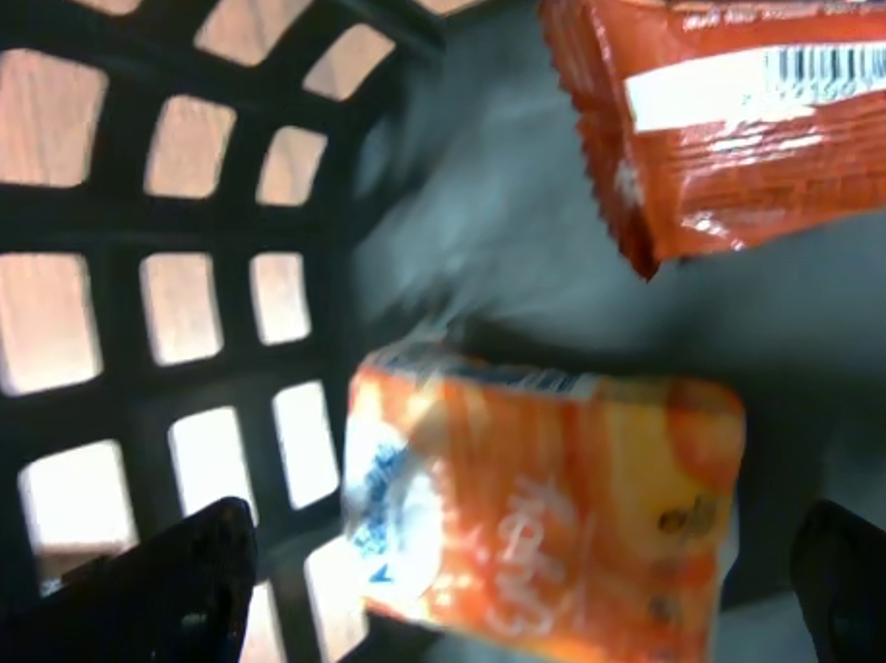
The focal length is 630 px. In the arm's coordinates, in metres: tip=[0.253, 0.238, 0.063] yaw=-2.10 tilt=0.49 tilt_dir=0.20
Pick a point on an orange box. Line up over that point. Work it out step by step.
Orange box: at (544, 499)
Spot straight below the gripper: (539, 507)
Offset right in the image ≈ 0.001 m
Offset up in the image ≈ 0.002 m
Image right, in the arm's axes = (cos(yaw), sin(yaw)) = (cos(-2.10), sin(-2.10)) = (-0.505, -0.863)
Image up, in the arm's axes = (-sin(yaw), cos(yaw)) = (0.863, -0.505)
Move = offset right × image right + offset up × image up = 0.001 × (-0.505, -0.863) + 0.002 × (0.863, -0.505) = (0.001, -0.002) m
Target = tip + move = (0.253, 0.238) + (0.001, -0.002) = (0.254, 0.236) m
Length of the move = √(0.001² + (-0.002)²) = 0.002 m
Lined up to begin with (within 0.02 m)? 0.002 < 0.02, so yes
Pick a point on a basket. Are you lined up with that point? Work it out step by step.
Basket: at (130, 298)
Spot straight below the gripper: (539, 507)
Offset right in the image ≈ -0.065 m
Offset up in the image ≈ 0.035 m
Image right, in the arm's axes = (cos(yaw), sin(yaw)) = (cos(-2.10), sin(-2.10)) = (-0.505, -0.863)
Image up, in the arm's axes = (-sin(yaw), cos(yaw)) = (0.863, -0.505)
Move = offset right × image right + offset up × image up = -0.065 × (-0.505, -0.863) + 0.035 × (0.863, -0.505) = (0.063, 0.038) m
Target = tip + move = (0.253, 0.238) + (0.063, 0.038) = (0.316, 0.276) m
Length of the move = √(0.063² + 0.038²) = 0.074 m
Lined up (within 0.02 m)? 0.074 ≥ 0.02, so no
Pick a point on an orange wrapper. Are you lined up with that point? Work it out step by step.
Orange wrapper: at (805, 101)
Spot straight below the gripper: (539, 507)
Offset right in the image ≈ 0.039 m
Offset up in the image ≈ 0.066 m
Image right, in the arm's axes = (cos(yaw), sin(yaw)) = (cos(-2.10), sin(-2.10)) = (-0.505, -0.863)
Image up, in the arm's axes = (-sin(yaw), cos(yaw)) = (0.863, -0.505)
Move = offset right × image right + offset up × image up = 0.039 × (-0.505, -0.863) + 0.066 × (0.863, -0.505) = (0.037, -0.067) m
Target = tip + move = (0.253, 0.238) + (0.037, -0.067) = (0.290, 0.171) m
Length of the move = √(0.037² + (-0.067)²) = 0.077 m
Lined up (within 0.02 m)? 0.077 ≥ 0.02, so no
